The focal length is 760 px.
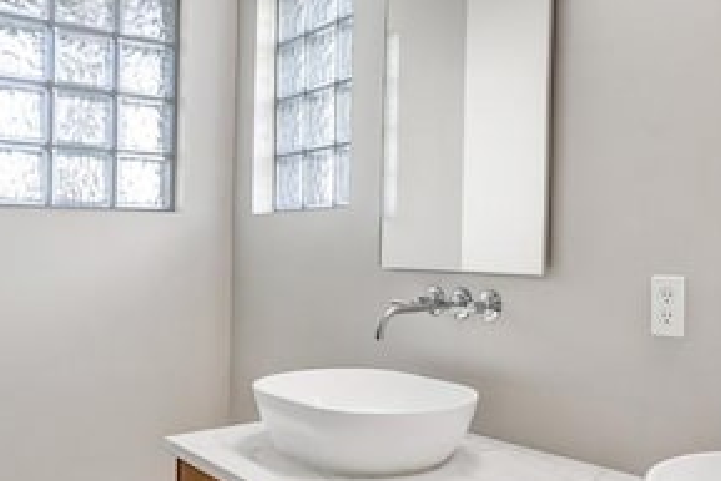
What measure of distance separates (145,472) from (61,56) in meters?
1.40

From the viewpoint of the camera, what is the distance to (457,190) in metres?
1.82

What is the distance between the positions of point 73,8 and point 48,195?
0.61 metres

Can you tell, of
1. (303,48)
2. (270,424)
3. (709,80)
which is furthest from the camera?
(303,48)

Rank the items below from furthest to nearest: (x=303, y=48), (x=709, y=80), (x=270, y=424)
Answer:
1. (x=303, y=48)
2. (x=270, y=424)
3. (x=709, y=80)

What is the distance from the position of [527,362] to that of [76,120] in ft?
5.73

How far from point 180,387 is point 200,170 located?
2.50ft

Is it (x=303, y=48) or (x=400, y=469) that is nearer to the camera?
(x=400, y=469)

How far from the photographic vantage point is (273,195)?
272 centimetres

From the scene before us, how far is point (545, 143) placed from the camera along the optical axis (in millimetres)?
1566

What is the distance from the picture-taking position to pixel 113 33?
2.67m

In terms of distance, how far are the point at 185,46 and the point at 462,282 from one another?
1.50 m

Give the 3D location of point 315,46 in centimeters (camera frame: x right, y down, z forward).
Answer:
(-14, -64, 256)

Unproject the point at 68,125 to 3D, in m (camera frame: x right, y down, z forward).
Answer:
(-0.93, -0.37, 2.60)

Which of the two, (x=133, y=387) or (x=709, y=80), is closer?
(x=709, y=80)

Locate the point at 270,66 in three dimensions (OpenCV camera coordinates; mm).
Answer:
(-301, -611, 2732)

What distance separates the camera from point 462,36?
1.81 metres

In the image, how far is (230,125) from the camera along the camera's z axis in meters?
2.82

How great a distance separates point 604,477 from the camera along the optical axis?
137 cm

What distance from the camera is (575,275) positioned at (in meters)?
1.52

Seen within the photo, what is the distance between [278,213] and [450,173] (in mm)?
879

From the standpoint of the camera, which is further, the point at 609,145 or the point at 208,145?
the point at 208,145

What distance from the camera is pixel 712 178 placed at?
4.20 ft
